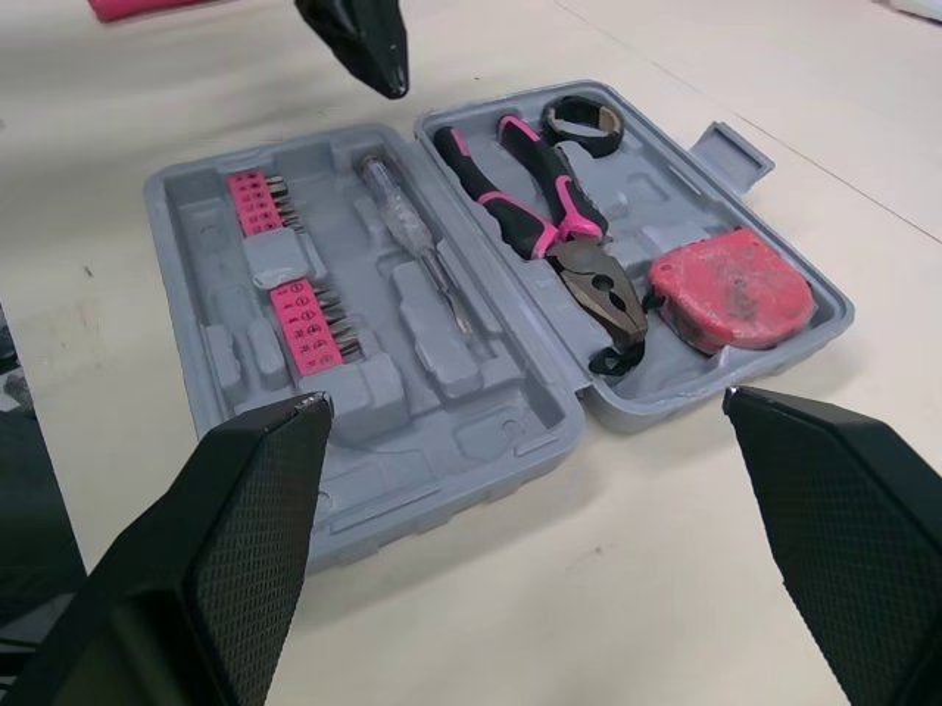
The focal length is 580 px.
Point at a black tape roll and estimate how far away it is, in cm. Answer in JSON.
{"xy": [585, 124], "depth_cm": 32.0}
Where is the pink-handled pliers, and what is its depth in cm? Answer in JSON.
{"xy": [580, 264], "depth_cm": 24.4}
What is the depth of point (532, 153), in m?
0.288
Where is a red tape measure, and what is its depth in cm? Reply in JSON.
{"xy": [732, 289], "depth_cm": 23.1}
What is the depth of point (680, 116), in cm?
35.0
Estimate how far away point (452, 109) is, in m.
0.306
